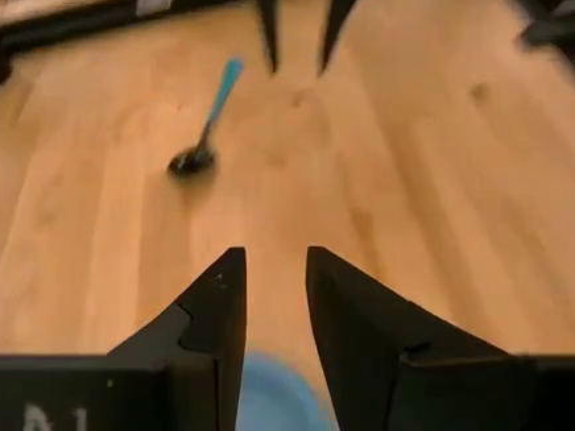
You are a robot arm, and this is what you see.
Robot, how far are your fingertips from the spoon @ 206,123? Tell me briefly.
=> Around 14.2 inches to the spoon @ 206,123.
